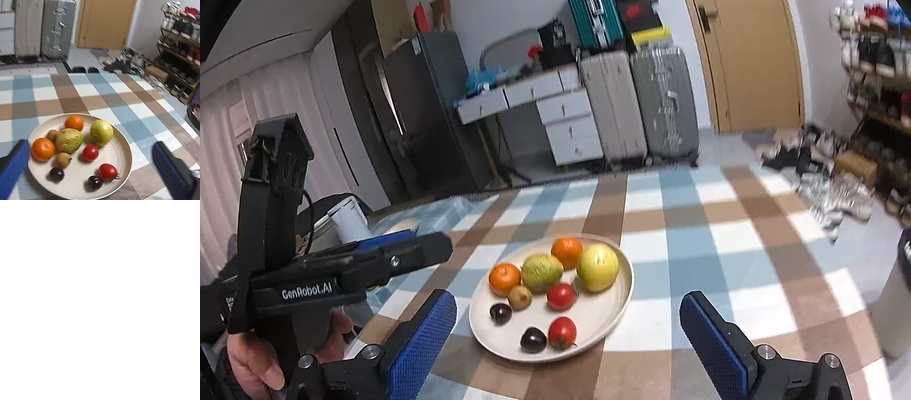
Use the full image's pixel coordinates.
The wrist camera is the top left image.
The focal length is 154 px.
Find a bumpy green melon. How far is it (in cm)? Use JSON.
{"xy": [69, 140], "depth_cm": 25.8}
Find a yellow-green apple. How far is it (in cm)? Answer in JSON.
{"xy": [101, 132], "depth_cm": 28.7}
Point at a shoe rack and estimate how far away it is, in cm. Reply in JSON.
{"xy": [187, 46], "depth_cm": 137.4}
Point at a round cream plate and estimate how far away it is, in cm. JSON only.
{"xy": [114, 161], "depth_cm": 28.2}
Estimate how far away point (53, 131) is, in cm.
29.0
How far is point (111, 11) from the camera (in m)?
2.14
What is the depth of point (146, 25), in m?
2.15
